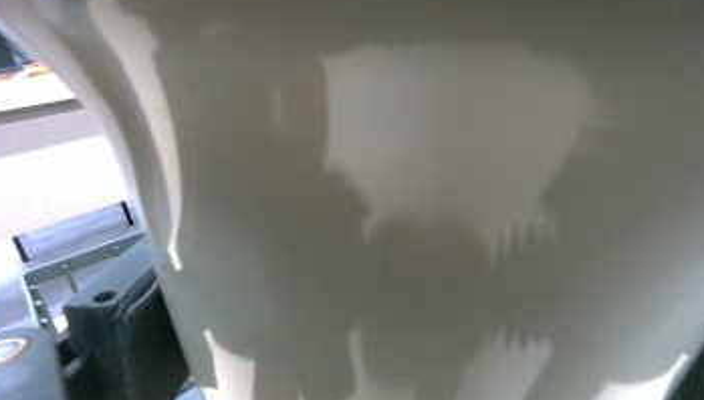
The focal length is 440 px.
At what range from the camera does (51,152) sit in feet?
4.29

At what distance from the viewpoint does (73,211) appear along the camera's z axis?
1396mm

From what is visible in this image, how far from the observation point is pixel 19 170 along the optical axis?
1269 mm

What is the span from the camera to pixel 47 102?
1.25 m

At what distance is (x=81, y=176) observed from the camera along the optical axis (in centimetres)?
138.0

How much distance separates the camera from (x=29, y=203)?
4.299ft

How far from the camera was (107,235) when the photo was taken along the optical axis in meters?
2.01

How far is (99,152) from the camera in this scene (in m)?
1.39

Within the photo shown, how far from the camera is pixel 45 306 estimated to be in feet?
0.73

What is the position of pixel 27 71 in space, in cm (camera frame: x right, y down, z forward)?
(-94.9, -37.5, 130.5)
